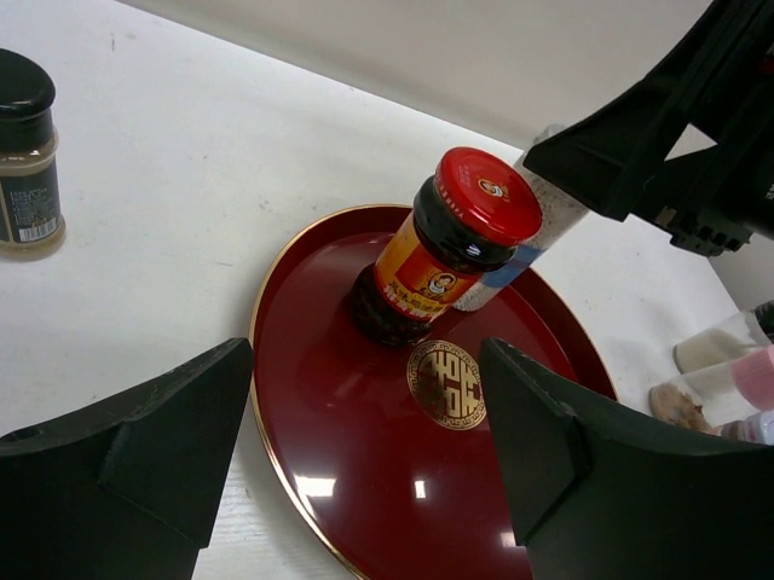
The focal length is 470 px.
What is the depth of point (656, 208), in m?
0.305
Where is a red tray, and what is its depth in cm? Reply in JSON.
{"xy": [385, 465], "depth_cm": 28.6}
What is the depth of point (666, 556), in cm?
5.9
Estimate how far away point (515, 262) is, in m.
0.336
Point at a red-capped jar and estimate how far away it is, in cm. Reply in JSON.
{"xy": [477, 208], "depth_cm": 23.5}
